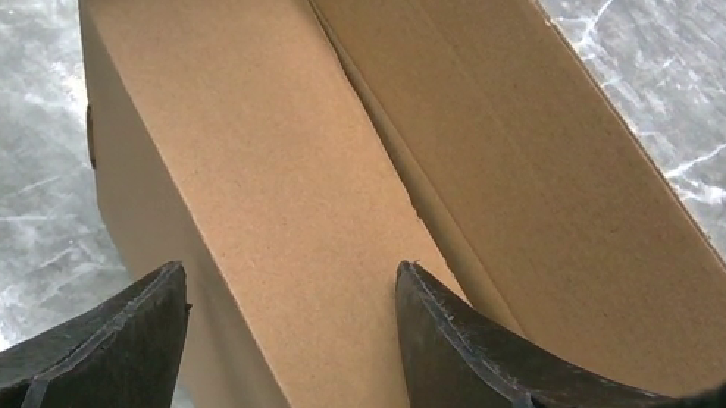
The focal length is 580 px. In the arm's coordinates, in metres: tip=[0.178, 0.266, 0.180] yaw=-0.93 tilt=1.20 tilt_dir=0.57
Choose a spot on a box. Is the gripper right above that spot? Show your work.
Box: pixel (335, 97)
Spot straight below the gripper: (288, 276)
Offset right in the picture ≈ 0.012 m
Offset up in the picture ≈ 0.050 m
Picture right, in the arm's axes = (cos(yaw), sin(yaw)) = (cos(-0.93), sin(-0.93)) = (0.598, -0.802)
Picture up, in the arm's axes = (-sin(yaw), cos(yaw)) = (0.802, 0.598)
Move = offset right × picture right + offset up × picture up = 0.012 × (0.598, -0.802) + 0.050 × (0.802, 0.598) = (0.047, 0.020) m
Goal = tip + move = (0.178, 0.266) + (0.047, 0.020) = (0.225, 0.286) m
Distance to move = √(0.047² + 0.020²) = 0.051 m
Lined up (within 0.02 m)? 0.051 ≥ 0.02, so no
